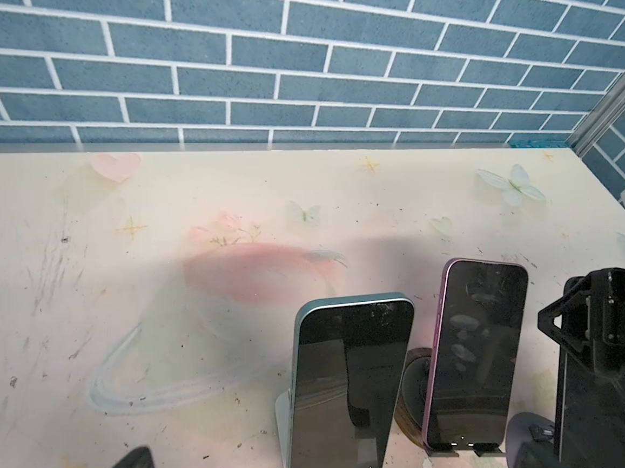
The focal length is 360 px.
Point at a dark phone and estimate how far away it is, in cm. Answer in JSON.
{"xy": [350, 331], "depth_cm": 20.1}
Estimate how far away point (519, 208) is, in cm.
56.4
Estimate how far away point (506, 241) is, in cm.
51.2
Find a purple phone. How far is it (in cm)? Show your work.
Position in the image: (483, 289)
Edge pixels: (462, 448), (487, 261)
Size in pixels = √((487 − 462)² + (448 − 261)²) = 189 px
Real size ≈ 14.3 cm
Depth = focal length × real size ÷ size in pixels = 360 × 14.3 ÷ 189 = 27.2 cm
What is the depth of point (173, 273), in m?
0.367
